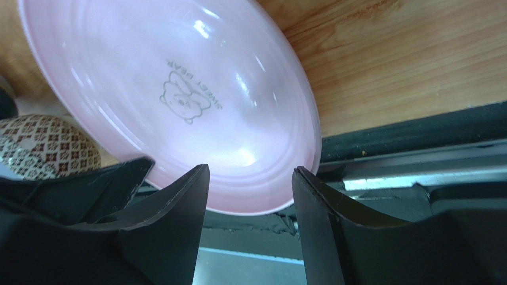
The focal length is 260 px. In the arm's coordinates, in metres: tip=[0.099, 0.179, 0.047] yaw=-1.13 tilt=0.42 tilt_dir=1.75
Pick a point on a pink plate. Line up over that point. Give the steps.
Pink plate: at (173, 72)
Where the gripper would land: (267, 137)
Error right in the image ≈ -0.067 m
Error up in the image ≈ 0.033 m
Image right, in the arm's axes = (cos(yaw), sin(yaw)) = (cos(-1.13), sin(-1.13)) = (0.427, -0.904)
Image up, in the arm's axes = (-sin(yaw), cos(yaw)) = (0.904, 0.427)
Move = error right × image right + error up × image up = -0.067 × (0.427, -0.904) + 0.033 × (0.904, 0.427) = (0.001, 0.075) m
New position = tip + move = (0.099, 0.179) + (0.001, 0.075) = (0.100, 0.254) m
Length of the move = √(0.001² + 0.075²) = 0.075 m
Lined up before moving (within 0.02 m)? 0.075 ≥ 0.02, so no
